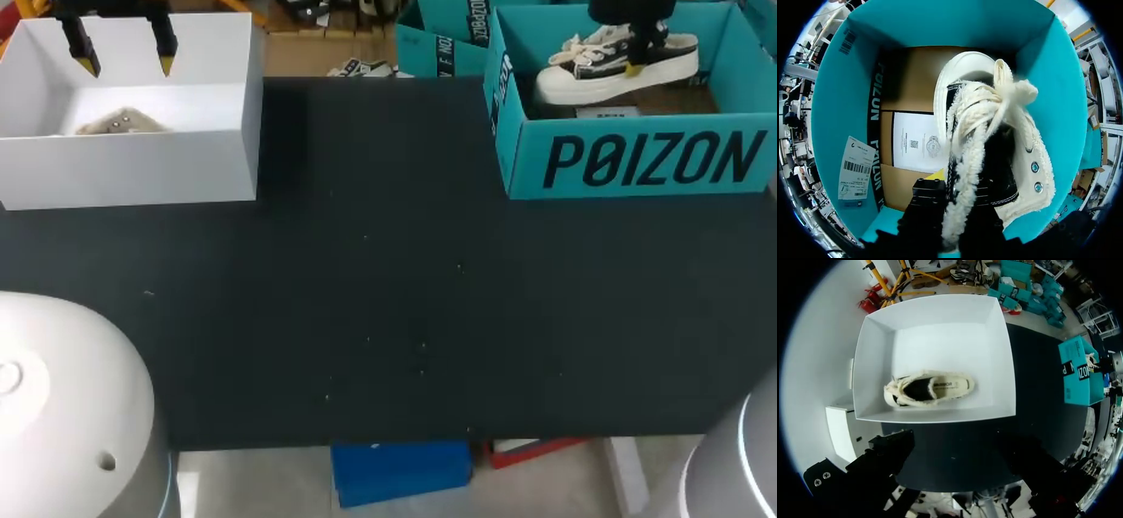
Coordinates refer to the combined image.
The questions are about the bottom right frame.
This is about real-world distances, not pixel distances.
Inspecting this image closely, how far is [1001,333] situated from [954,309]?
6.01 inches

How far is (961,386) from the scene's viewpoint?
0.315 metres

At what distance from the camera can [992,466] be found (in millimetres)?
343

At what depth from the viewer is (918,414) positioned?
284 mm

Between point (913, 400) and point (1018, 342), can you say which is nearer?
point (913, 400)

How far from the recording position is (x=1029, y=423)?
34.4 centimetres

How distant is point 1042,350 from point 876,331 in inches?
24.77

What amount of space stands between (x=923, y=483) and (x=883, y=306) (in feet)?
3.048

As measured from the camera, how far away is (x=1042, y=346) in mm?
344

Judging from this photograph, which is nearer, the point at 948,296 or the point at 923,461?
the point at 948,296

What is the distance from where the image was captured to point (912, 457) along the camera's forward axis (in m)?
0.342

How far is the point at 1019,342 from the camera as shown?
1.127 feet

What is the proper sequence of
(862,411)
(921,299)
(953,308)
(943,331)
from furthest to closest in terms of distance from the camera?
(943,331)
(953,308)
(862,411)
(921,299)

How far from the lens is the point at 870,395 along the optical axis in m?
0.267

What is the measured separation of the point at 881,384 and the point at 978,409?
1.055ft

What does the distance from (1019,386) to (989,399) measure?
123 millimetres

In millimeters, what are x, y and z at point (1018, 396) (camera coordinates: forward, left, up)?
(344, -220, -17)

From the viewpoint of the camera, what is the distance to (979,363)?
340 mm

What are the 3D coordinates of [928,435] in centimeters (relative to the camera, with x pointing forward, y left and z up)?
(34.2, 8.1, -14.1)

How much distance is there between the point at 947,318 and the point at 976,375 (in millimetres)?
210

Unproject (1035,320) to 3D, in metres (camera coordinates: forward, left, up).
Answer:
(1.095, -1.200, 1.042)

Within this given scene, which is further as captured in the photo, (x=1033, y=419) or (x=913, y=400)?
(x=1033, y=419)

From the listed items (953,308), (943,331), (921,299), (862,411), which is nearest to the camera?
(921,299)
